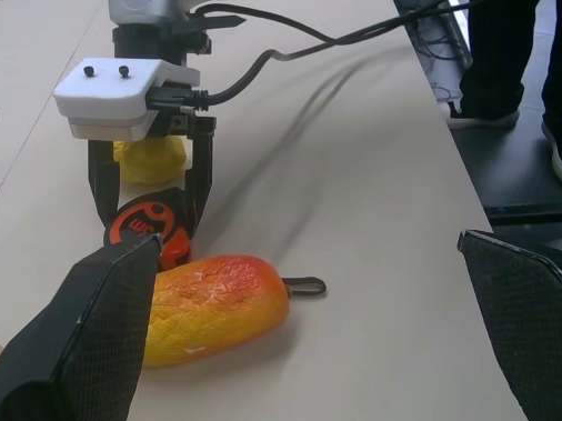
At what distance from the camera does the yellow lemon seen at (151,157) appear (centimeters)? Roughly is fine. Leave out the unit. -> 34
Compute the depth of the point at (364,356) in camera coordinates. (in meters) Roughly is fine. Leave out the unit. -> 0.25
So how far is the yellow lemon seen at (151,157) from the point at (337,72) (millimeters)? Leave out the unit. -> 199
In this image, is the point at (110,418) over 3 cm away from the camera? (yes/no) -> Yes
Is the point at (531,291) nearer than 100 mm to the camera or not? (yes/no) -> Yes
